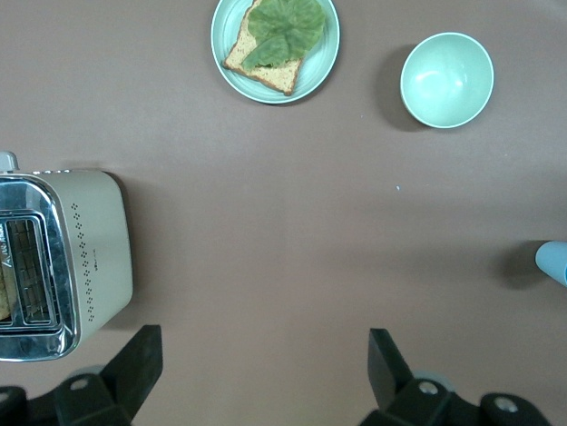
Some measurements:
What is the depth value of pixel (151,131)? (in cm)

~59.6 cm.

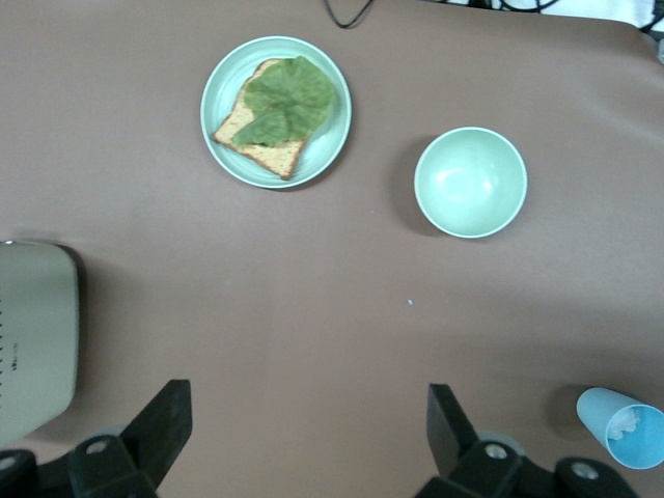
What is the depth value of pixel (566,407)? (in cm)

~54.4 cm.

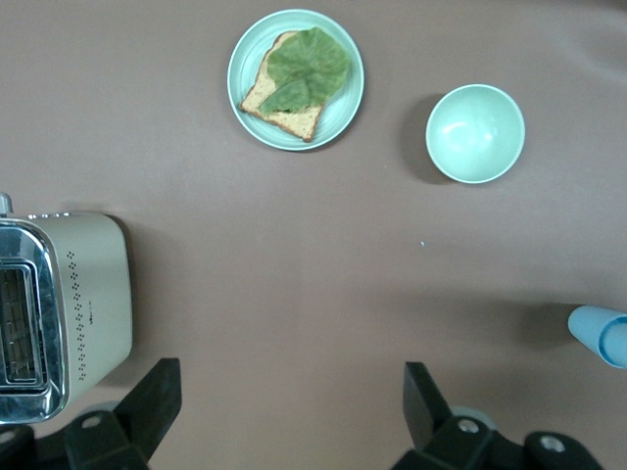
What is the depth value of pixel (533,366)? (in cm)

~61.1 cm.

